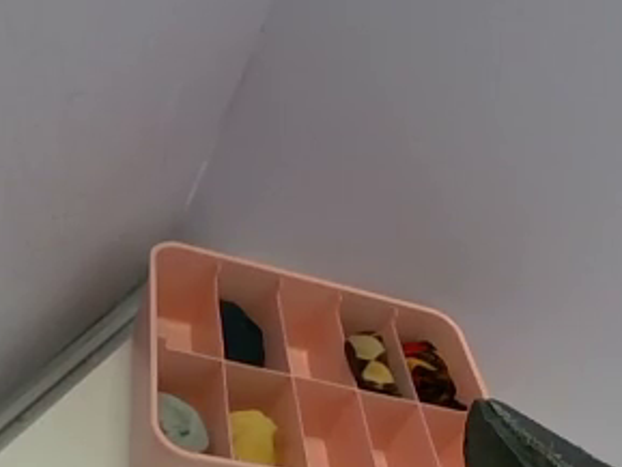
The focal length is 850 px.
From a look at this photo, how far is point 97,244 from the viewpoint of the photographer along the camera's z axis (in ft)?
2.263

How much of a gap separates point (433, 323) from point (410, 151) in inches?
6.58

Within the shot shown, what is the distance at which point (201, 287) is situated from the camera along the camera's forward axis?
757 mm

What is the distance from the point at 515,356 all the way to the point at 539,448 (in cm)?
72.8

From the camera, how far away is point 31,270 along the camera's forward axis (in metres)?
0.590

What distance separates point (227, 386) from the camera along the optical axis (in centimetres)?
66.9

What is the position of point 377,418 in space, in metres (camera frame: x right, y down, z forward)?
(0.057, 0.160, 0.721)

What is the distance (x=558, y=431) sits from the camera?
83.0 centimetres

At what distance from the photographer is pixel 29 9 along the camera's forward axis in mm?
425

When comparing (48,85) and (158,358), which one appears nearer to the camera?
(48,85)

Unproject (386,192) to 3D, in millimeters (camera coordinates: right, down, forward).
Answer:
(69, -37, 806)

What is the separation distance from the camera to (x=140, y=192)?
72.0 cm

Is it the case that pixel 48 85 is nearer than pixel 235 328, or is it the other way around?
pixel 48 85

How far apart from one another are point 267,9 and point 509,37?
21.3 cm

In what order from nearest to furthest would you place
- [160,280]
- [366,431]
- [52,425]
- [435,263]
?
[52,425] < [366,431] < [160,280] < [435,263]

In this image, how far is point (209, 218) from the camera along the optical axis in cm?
89.5

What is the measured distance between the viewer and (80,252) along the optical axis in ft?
2.172

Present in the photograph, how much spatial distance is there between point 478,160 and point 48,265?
0.381 meters

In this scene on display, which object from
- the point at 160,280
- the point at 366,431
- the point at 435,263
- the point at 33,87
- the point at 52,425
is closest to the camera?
the point at 33,87

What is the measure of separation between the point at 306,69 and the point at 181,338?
271 millimetres

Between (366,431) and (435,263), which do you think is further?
(435,263)

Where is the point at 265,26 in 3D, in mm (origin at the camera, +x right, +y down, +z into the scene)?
(-43, -187, 788)

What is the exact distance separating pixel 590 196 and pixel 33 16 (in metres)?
0.492
